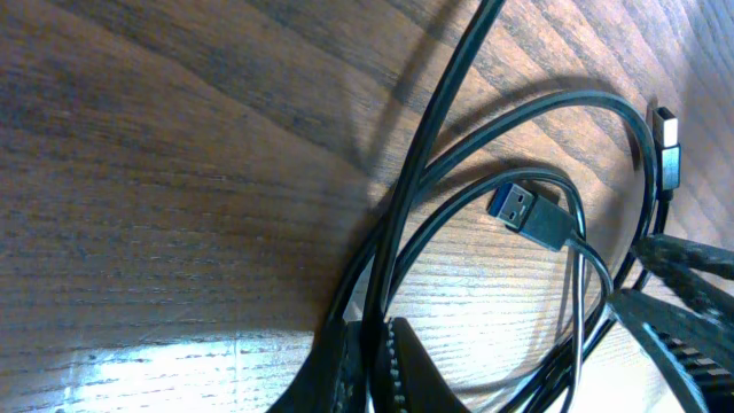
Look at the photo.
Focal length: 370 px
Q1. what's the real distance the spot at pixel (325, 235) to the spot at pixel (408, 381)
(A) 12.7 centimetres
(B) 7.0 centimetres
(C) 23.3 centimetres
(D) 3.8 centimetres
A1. D

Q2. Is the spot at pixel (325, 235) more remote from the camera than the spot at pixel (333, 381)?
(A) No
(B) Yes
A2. B

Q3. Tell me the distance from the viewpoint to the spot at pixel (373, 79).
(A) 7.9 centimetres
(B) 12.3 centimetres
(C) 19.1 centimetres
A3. A

